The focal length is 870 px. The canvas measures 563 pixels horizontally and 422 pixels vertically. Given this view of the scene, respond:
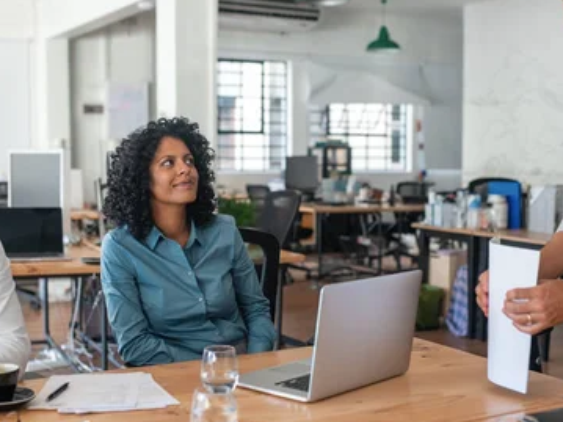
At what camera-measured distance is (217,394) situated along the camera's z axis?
5.10 ft

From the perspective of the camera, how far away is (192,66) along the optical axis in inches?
253

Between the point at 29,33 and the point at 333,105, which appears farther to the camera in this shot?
the point at 333,105

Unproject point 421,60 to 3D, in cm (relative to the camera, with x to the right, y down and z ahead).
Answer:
(193, -208, 1202)

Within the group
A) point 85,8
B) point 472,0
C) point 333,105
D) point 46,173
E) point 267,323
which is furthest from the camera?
point 333,105

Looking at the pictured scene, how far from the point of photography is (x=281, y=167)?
11.8 m

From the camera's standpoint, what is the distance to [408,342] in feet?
6.76

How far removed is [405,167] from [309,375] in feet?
35.0

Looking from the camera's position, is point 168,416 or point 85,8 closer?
point 168,416

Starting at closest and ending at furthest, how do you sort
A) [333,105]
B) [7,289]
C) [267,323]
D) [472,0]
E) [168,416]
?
1. [168,416]
2. [7,289]
3. [267,323]
4. [472,0]
5. [333,105]

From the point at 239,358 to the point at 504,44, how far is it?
813 centimetres

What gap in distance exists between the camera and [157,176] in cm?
289

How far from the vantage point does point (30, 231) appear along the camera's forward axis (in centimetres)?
450

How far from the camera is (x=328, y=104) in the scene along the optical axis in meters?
11.8

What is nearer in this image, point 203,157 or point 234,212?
point 203,157

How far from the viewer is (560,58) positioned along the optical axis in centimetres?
881

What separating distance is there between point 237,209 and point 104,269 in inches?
106

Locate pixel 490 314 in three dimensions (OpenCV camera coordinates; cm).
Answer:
(46, 23, 191)

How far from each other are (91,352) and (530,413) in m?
4.27

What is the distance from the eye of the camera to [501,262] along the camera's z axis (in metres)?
1.85

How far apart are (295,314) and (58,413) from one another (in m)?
5.44

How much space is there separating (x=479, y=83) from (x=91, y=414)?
8.93 m

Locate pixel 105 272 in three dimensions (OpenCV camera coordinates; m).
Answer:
(-0.53, 0.19, 2.65)
